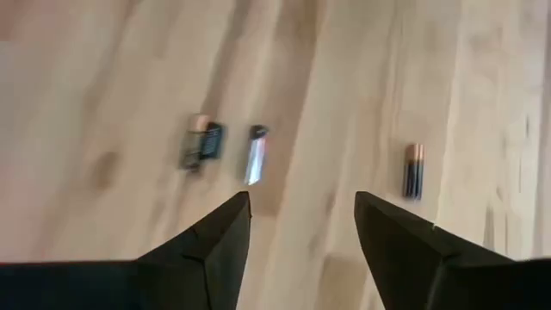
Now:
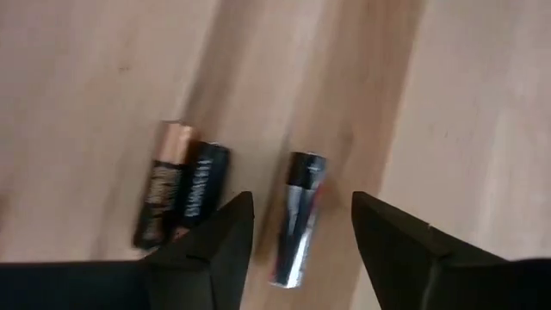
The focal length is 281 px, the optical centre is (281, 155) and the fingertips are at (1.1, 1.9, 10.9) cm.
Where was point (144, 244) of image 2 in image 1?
[187, 167]
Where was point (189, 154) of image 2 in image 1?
[207, 126]
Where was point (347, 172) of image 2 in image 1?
[278, 136]
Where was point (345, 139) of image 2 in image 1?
[278, 120]
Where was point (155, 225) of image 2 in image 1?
[192, 158]
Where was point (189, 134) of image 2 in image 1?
[207, 118]
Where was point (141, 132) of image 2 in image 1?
[182, 119]
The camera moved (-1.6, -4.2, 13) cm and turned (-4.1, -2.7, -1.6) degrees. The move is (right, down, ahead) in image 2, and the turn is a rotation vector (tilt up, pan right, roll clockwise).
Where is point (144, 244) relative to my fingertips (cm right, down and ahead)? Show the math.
In image 1: (187, 167)
Lens distortion: small
With the camera's turn undone = (187, 167) rotated by (4.1, 2.7, 1.6) degrees = (202, 144)
Disparity in y = 144 − 244 = -100 px
Pixels from centre = 144 − 155 = -11 px
Depth = (focal length × move down − pixels from centre × move ahead) ÷ disparity = (281 × (-4.2) − (-11) × 13) ÷ (-100) = (-1180.2 − (-143)) ÷ (-100) = -1037.2 ÷ (-100) = 10.4 cm
Right of the camera = (x − centre x) × depth ÷ focal length = (144 − 281) × 10.4 ÷ 281 = -5.1 cm
Down from the camera = (y − centre y) × depth ÷ focal length = (244 − 155) × 10.4 ÷ 281 = 3.3 cm
From the fingertips = (right, down, depth) − fingertips = (-5.1, 3.3, 10.4) − (1.1, 1.9, 10.9) = (-6.2, 1.4, -0.5) cm
If I closed now, would that point be between the fingertips? no
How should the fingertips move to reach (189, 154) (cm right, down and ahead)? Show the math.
In image 1: (207, 126)
Lens distortion: small
With the camera's turn undone = (207, 126) rotated by (4.1, 2.7, 1.6) degrees = (221, 104)
Disparity in y = 104 − 154 = -50 px
Pixels from centre = 104 − 155 = -51 px
Depth = (focal length × move down − pixels from centre × move ahead) ÷ disparity = (281 × (-4.2) − (-51) × 13) ÷ (-50) = (-1180.2 − (-663)) ÷ (-50) = -517.2 ÷ (-50) = 10.3 cm
Right of the camera = (x − centre x) × depth ÷ focal length = (189 − 281) × 10.3 ÷ 281 = -3.4 cm
Down from the camera = (y − centre y) × depth ÷ focal length = (154 − 155) × 10.3 ÷ 281 = 0.0 cm
From the fingertips = (right, down, depth) − fingertips = (-3.4, 0.0, 10.3) − (1.1, 1.9, 10.9) = (-4.5, -1.9, -0.6) cm
If I closed now, would that point be between the fingertips? no
